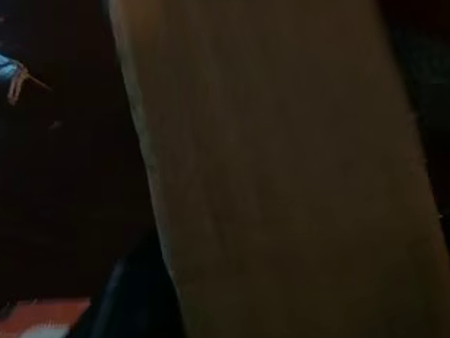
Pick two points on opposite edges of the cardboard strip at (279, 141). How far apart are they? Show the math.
Physical span ~ 4.0 cm
Edge pixels: (147, 174), (410, 110)
Apparent span = sqrt((410 - 147)**2 + (174 - 110)**2) = 271 px
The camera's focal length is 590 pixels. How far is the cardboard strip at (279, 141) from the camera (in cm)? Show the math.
Distance = focal length * physical span / apparent span = 590 * 4.0 / 271 = 8.7 cm
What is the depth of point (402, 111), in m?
0.09
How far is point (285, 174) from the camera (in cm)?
8.0
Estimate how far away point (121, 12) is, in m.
0.09
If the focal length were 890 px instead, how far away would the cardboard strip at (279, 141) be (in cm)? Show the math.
Distance = focal length * physical span / apparent span = 890 * 4.0 / 271 = 13.1 cm
